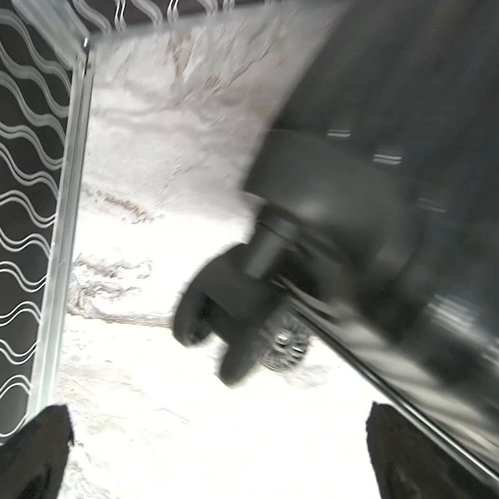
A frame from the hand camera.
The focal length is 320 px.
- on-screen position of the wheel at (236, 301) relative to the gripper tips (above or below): above
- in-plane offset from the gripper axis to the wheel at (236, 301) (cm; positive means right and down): (1, -1)
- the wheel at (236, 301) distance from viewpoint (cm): 13
